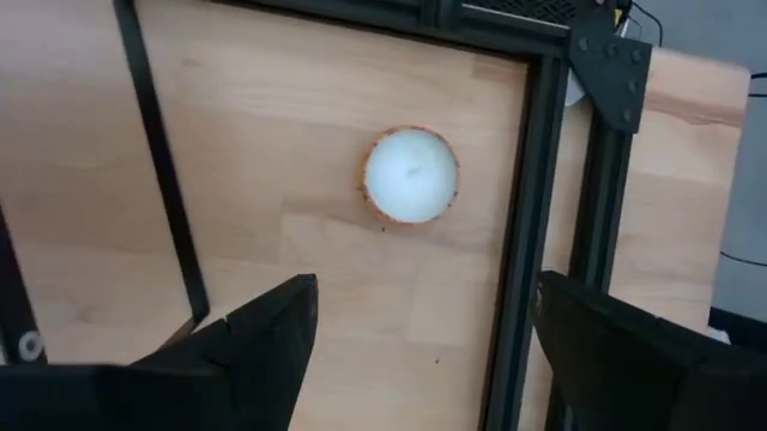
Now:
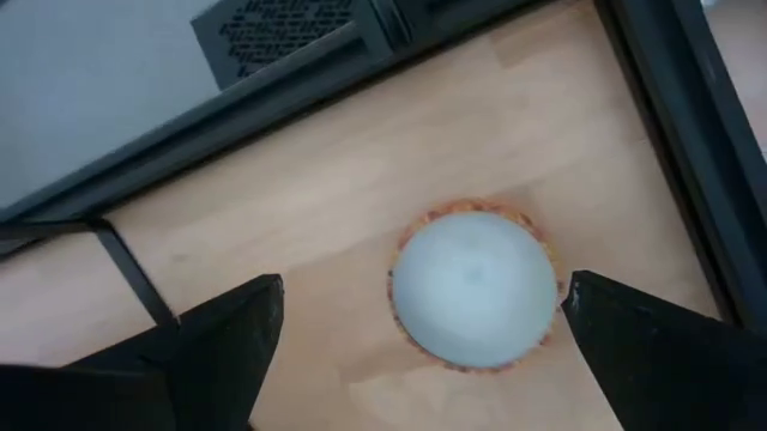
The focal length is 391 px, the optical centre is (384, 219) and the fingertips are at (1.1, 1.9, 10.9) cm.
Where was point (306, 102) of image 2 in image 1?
[362, 18]
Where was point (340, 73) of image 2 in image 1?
[394, 17]
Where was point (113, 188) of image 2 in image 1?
out of view
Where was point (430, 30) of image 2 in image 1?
[455, 31]
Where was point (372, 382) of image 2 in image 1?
[304, 218]
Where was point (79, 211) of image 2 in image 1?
out of view
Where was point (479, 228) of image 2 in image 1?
[432, 146]
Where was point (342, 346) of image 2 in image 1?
[295, 185]
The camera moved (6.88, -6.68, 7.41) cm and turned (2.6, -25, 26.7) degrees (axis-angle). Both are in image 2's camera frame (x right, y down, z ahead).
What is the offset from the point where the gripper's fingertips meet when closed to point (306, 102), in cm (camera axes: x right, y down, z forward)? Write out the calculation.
Same point in image 1: (362, 18)
Lens distortion: small
Without the rotation = (362, 18) rotated by (-2.6, 25, -26.7) degrees = (444, 28)
Shift in x = 444 - 306 = 138 px
Pixels from centre = 444 - 384 = 60 px
Depth = (focal length * move right - pixels from centre * move ahead) / shift = (391 * 6.88 - 60 * 7.41) / 138 = (2690.08 - 444.6) / 138 = 2245.48 / 138 = 16.3 cm
Right of the camera = (x - centre x) * depth / focal length = (306 - 384) * 16.3 / 391 = -3.3 cm
Down from the camera = (y - centre y) * depth / focal length = (102 - 219) * 16.3 / 391 = -4.9 cm
From the fingertips = (right, down, depth) - fingertips = (-3.3, -4.9, 16.3) - (1.1, 1.9, 10.9) = (-4.4, -6.8, 5.4) cm
Between the fingers? no
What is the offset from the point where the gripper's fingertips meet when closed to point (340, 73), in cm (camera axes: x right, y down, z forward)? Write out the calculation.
Same point in image 1: (394, 17)
Lens distortion: small
Without the rotation = (394, 17) rotated by (-2.6, 25, -26.7) degrees = (472, 6)
Shift in x = 472 - 340 = 132 px
Pixels from centre = 472 - 384 = 88 px
Depth = (focal length * move right - pixels from centre * move ahead) / shift = (391 * 6.88 - 88 * 7.41) / 132 = (2690.08 - 652.08) / 132 = 2038 / 132 = 15.4 cm
Right of the camera = (x - centre x) * depth / focal length = (340 - 384) * 15.4 / 391 = -1.7 cm
Down from the camera = (y - centre y) * depth / focal length = (73 - 219) * 15.4 / 391 = -5.8 cm
From the fingertips = (right, down, depth) - fingertips = (-1.7, -5.8, 15.4) - (1.1, 1.9, 10.9) = (-2.8, -7.7, 4.5) cm
Between the fingers? no
